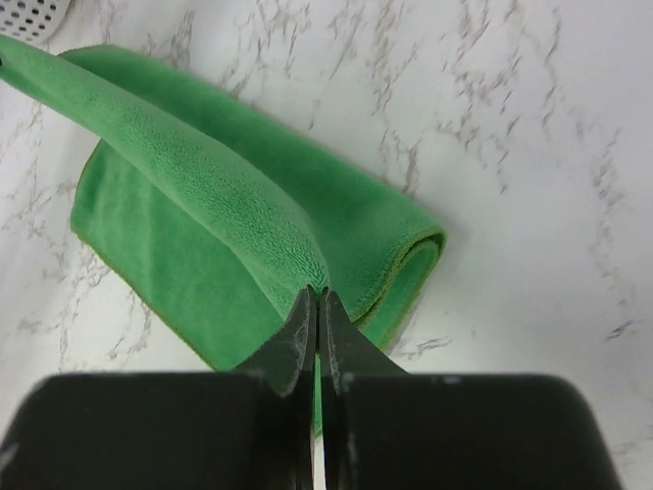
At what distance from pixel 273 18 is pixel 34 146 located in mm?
299

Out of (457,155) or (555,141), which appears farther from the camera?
(457,155)

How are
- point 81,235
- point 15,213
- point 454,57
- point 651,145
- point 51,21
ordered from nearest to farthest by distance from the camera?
point 651,145
point 454,57
point 81,235
point 51,21
point 15,213

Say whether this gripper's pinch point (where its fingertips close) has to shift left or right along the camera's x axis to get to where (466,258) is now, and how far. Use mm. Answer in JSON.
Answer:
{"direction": "right", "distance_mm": 78}

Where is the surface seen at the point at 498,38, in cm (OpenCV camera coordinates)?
(9.5, -11.4, 21.6)

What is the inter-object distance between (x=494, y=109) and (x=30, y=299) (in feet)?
1.446

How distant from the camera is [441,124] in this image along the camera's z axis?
0.227 meters

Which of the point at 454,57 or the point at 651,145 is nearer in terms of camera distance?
the point at 651,145

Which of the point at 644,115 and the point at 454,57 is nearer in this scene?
the point at 644,115

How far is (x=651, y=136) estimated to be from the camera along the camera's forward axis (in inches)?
7.22

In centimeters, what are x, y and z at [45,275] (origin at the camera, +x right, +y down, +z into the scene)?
(-27.1, 2.8, 38.3)

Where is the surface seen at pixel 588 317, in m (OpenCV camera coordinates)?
(0.126, 0.034, 0.188)

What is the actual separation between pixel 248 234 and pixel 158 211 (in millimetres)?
173

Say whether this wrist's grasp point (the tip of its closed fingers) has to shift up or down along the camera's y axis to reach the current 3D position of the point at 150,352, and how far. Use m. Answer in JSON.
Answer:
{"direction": "down", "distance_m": 0.063}

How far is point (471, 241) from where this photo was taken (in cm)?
21.4

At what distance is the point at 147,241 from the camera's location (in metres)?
0.311

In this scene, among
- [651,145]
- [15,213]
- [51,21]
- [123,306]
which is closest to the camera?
[651,145]

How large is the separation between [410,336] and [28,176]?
1.379ft

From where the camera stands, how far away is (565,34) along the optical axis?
0.202 metres

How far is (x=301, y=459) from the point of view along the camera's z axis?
6.4cm

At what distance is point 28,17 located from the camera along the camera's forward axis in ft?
1.223

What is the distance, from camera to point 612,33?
0.193 m

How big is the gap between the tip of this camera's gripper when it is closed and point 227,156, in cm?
9.1

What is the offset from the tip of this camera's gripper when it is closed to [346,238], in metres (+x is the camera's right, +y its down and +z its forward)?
(0.013, -0.025, 0.058)

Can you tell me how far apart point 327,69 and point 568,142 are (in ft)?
0.497

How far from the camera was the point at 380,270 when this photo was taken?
7.31 inches

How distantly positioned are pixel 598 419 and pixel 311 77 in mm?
251
